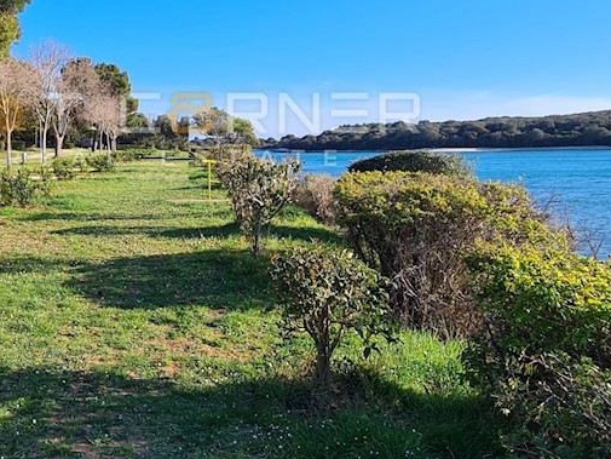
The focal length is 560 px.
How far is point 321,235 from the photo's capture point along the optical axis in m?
11.6

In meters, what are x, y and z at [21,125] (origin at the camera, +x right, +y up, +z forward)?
(-19.29, 6.93, 33.87)

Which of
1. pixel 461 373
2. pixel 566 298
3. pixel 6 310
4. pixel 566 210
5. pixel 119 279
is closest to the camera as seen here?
pixel 566 298

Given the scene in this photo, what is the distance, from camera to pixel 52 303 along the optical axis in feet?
20.0

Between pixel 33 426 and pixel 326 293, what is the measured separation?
218cm

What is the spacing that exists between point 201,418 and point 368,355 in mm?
1285

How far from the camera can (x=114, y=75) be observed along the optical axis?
57.7 m

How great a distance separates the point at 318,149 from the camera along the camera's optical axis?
57.1 m

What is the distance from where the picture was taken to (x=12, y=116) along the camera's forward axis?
27.4 meters

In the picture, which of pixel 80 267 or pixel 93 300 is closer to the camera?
pixel 93 300

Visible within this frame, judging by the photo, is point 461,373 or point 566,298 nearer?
point 566,298

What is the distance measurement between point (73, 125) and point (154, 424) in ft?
150

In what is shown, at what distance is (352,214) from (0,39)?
398 inches

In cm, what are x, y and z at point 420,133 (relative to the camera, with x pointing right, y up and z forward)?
(1063, 1027, 6015)

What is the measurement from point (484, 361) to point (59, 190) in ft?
53.3

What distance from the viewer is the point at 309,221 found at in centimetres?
1372

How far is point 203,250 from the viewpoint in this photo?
9644 mm

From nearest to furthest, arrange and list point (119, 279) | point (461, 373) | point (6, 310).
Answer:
1. point (461, 373)
2. point (6, 310)
3. point (119, 279)

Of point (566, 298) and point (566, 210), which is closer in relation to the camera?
point (566, 298)

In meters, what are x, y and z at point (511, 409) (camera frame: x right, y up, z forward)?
(0.96, -0.87, 3.40)

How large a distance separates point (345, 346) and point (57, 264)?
4691 millimetres

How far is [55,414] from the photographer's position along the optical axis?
3.79m

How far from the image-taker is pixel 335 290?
14.3 ft
